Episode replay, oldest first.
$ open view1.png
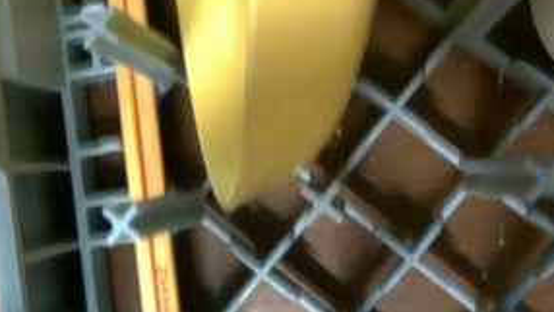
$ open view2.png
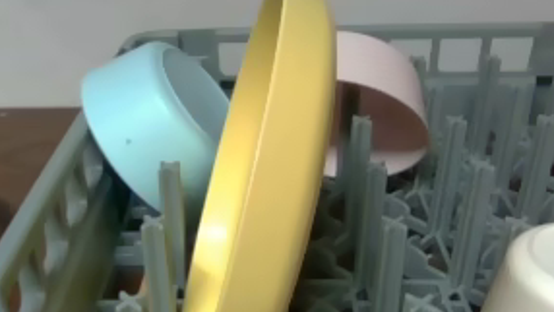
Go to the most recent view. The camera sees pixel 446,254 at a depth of 38.6cm.
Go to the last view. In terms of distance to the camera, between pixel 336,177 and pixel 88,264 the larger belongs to pixel 336,177.
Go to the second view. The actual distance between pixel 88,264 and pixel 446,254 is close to 21.1cm.
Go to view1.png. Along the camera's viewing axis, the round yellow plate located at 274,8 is 8.8cm out.
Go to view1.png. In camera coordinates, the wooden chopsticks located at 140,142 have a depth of 23.8cm.
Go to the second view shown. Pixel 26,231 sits 25.9cm from the camera.
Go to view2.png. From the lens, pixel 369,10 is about 58.3cm away.
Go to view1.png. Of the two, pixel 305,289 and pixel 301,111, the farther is pixel 305,289.
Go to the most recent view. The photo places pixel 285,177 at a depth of 17.4cm.
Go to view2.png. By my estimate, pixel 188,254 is 34.1cm from the camera.
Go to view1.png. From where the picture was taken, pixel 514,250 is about 24.2cm away.
